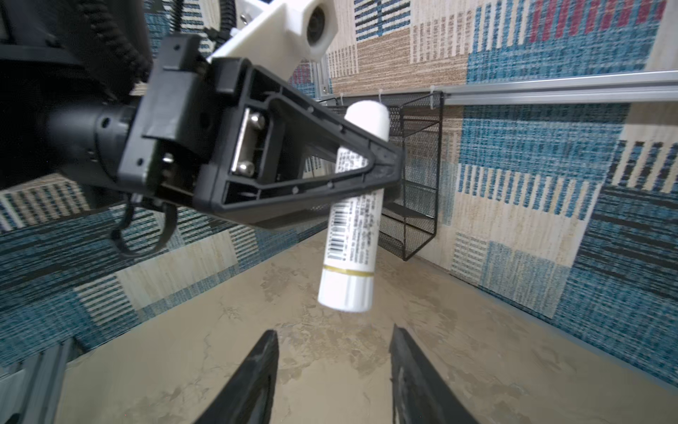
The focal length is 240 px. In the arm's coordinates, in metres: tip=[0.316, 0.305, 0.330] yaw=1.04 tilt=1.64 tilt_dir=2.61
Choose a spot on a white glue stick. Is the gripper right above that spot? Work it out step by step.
White glue stick: at (347, 280)
Spot straight below the gripper: below the image
Gap right in the image ≈ 0.008 m
Gap up in the image ≈ 0.018 m
Image right, in the arm's axes = (cos(yaw), sin(yaw)) = (cos(1.04), sin(1.04)) = (0.506, 0.862)
Image up, in the arm's axes = (-sin(yaw), cos(yaw)) = (-0.862, 0.506)
Move = gap right · image right + gap up · image up = 0.008 · (0.506, 0.862) + 0.018 · (-0.862, 0.506) = (-0.011, 0.016) m
Goal = tip + move = (0.316, 0.305) + (-0.011, 0.016) = (0.305, 0.321) m
Distance to move = √((-0.011)² + 0.016²) = 0.019 m
Lined up (within 0.02 m)? 0.019 < 0.02, so yes
